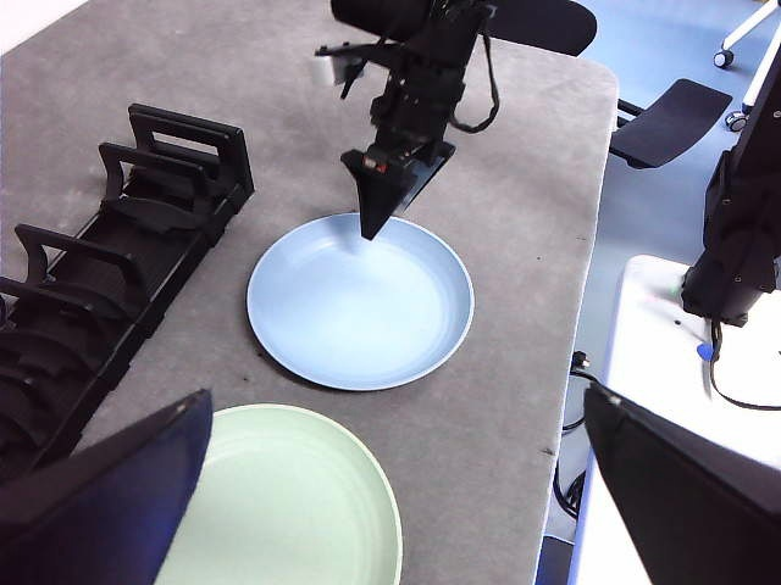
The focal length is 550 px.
**Give the along-axis distance from the fingertip plane to the green plate seen at 291,506. Use millimetres. A rough figure will do. Number only.**
200

**Left of the end effector or right of it, where's the blue plate seen at 356,313?**
left

**How far is the blue plate seen at 356,313 in front of your fingers, counting only the gripper's forward direction (millimetres)? A rough figure will do. Number only.**
350

**How much should the hand move in the plane at right angles to the fingers to point right at the green plate seen at 291,506 (millimetres)? A rough figure will do. Number only. Positive means right and up.**
[-77, -207]

